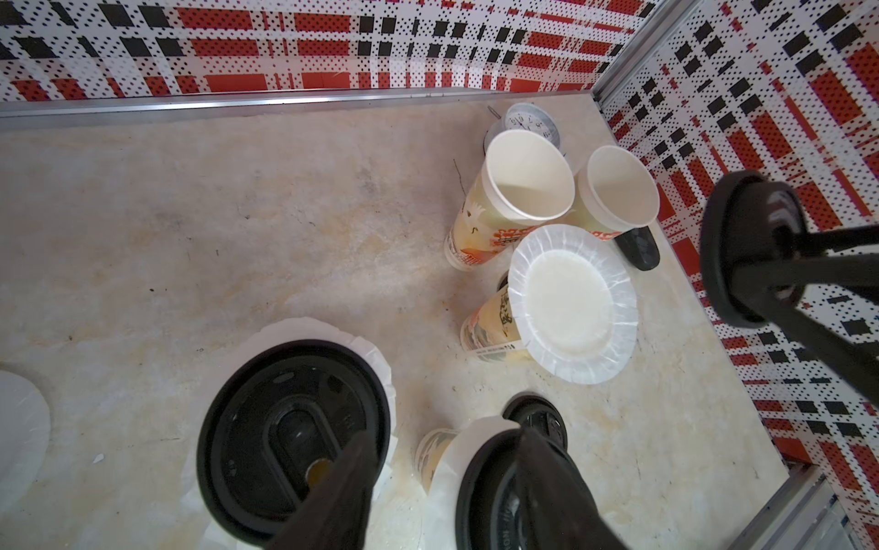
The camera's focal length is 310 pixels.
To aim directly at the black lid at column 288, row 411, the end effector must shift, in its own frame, down.
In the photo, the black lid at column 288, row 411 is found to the left of the gripper.
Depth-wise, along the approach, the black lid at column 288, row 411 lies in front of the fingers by 1.7 inches.
